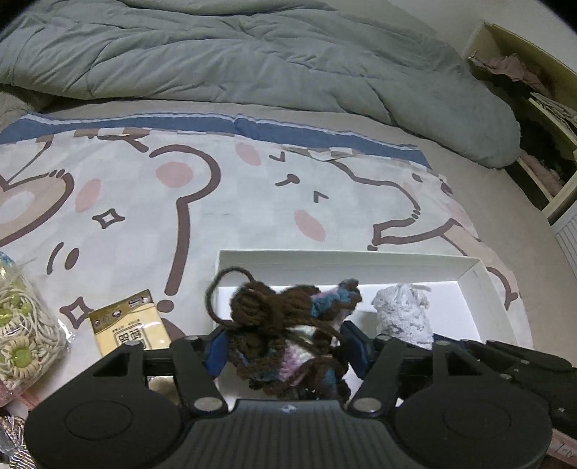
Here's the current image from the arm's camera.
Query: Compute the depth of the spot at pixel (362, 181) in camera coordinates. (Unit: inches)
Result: 14.7 in
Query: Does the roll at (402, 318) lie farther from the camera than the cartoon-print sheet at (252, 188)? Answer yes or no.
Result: No
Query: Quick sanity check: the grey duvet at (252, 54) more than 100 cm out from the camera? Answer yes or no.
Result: No
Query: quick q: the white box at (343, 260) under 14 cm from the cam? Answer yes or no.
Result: No
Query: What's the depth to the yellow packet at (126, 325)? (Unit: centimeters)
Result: 15.9 cm
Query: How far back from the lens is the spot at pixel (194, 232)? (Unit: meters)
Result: 0.248 m
